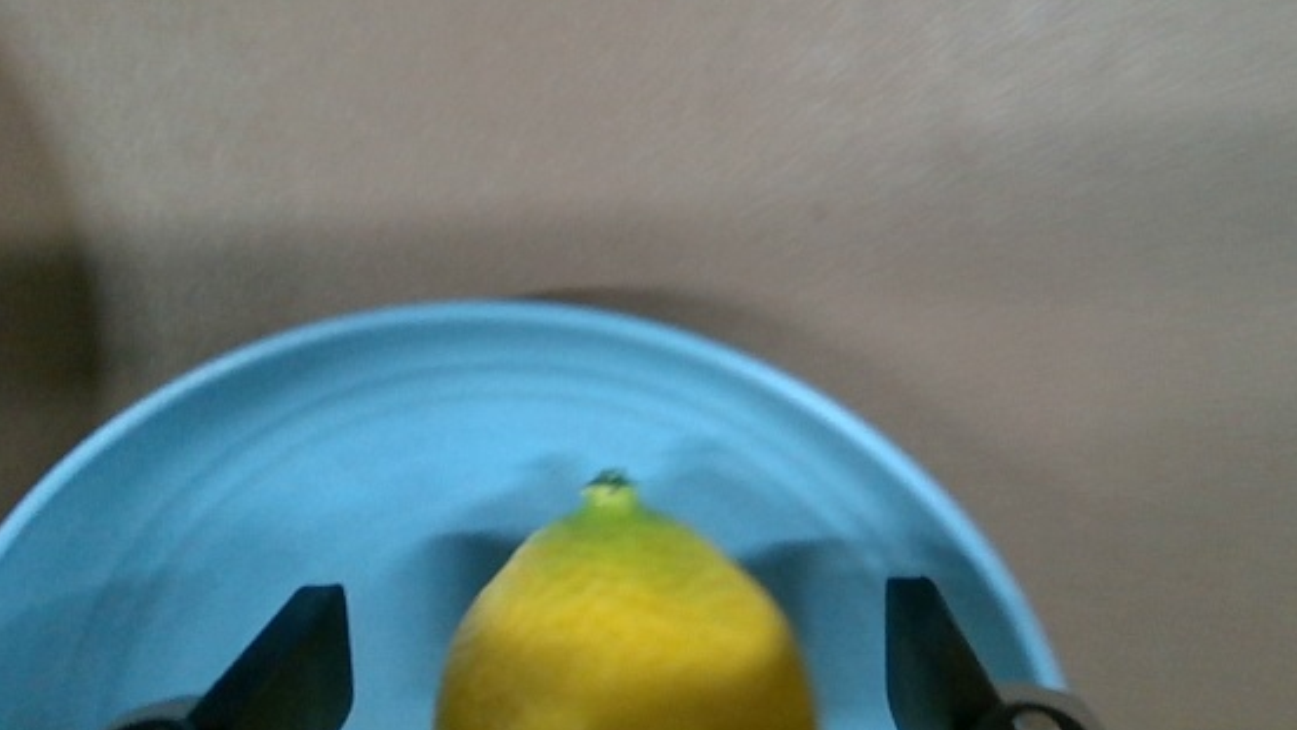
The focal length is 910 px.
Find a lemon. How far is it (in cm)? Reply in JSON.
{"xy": [624, 679], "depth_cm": 11.8}
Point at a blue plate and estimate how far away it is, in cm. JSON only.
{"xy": [375, 455], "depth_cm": 16.1}
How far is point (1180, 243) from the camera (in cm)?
16.8
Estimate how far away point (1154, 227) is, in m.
0.168
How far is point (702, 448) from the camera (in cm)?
16.0
